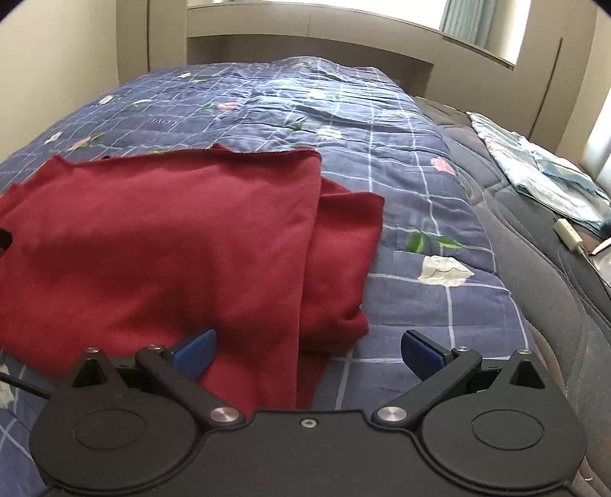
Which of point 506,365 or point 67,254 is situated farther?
point 67,254

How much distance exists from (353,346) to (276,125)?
0.348m

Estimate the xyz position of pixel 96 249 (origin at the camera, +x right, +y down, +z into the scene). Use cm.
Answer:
(-15.1, -1.0, 16.2)

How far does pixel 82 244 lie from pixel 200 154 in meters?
0.159

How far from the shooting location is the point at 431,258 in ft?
0.757

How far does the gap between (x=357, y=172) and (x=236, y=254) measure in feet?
0.639

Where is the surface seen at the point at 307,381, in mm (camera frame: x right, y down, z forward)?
(-1, 65, 147)

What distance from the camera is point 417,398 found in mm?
62

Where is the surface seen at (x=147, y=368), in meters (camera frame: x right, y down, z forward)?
(-0.049, 0.032, 0.073)

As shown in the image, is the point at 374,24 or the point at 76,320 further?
the point at 374,24

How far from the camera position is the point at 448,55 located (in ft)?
3.540

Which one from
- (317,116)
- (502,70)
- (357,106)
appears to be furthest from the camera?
(502,70)

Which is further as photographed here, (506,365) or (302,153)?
(302,153)

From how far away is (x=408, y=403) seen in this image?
0.060 metres

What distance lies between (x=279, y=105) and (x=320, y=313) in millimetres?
417

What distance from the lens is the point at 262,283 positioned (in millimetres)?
166

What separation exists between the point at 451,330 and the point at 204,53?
198.3 cm

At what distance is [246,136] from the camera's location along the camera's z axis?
35.5 centimetres

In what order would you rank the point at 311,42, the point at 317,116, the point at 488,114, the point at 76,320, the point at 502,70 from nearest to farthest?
the point at 76,320, the point at 317,116, the point at 502,70, the point at 488,114, the point at 311,42

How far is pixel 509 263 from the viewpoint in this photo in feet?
0.967

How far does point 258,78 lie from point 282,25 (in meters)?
0.802

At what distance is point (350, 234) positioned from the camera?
8.52 inches

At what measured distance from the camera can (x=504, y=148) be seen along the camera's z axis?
1.991ft
